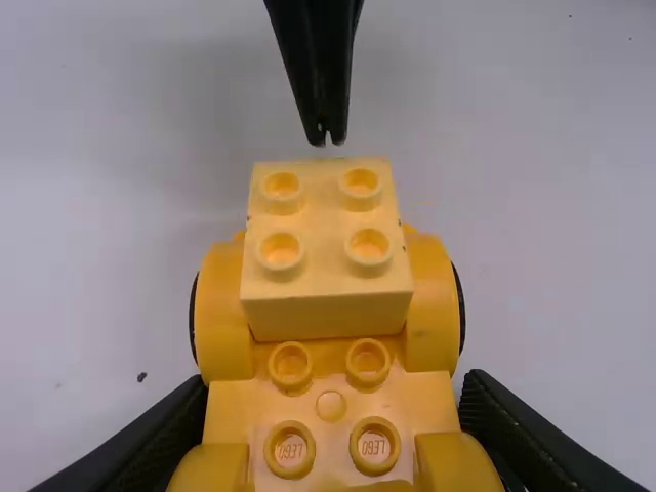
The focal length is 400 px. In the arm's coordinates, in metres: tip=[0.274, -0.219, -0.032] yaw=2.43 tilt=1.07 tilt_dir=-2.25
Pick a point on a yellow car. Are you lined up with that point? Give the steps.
Yellow car: pixel (330, 383)
Where the gripper would land, going straight down: (338, 395)
Offset right in the image ≈ 0.000 m
Offset up in the image ≈ -0.001 m
Image right, in the arm's axes = (cos(yaw), sin(yaw)) = (cos(2.43), sin(2.43)) = (-0.757, 0.653)
Image up, in the arm's axes = (-sin(yaw), cos(yaw)) = (-0.653, -0.757)
Move = offset right · image right + offset up · image up = 0.000 · (-0.757, 0.653) + (-0.001) · (-0.653, -0.757) = (0.001, 0.001) m
Goal = tip + move = (0.274, -0.219) + (0.001, 0.001) = (0.275, -0.218) m
Length of the move = √(0.001² + 0.001²) = 0.001 m
Lined up (within 0.02 m)? 0.001 < 0.02, so yes
